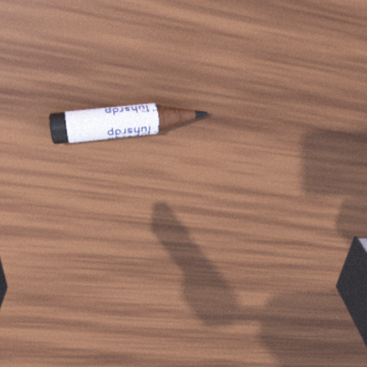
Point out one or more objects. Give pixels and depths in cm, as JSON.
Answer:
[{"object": "marker", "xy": [116, 121], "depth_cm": 24.2}]

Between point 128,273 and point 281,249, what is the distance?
0.12 metres

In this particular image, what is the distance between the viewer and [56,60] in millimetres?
238

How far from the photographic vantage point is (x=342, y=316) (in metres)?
0.37

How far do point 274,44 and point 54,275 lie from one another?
0.705 ft

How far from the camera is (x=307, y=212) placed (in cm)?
32.3

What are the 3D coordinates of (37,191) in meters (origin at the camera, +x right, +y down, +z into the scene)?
(-0.095, 0.005, 0.264)

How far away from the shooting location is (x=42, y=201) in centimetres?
26.8

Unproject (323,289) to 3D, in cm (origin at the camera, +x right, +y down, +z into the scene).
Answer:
(11.5, 8.8, 35.7)

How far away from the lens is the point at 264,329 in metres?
0.36

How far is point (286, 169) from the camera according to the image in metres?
0.30

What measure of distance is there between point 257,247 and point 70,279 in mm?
142

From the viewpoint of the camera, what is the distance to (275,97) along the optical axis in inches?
11.05

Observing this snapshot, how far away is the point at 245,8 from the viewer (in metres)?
0.25

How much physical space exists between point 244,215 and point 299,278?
0.08 m
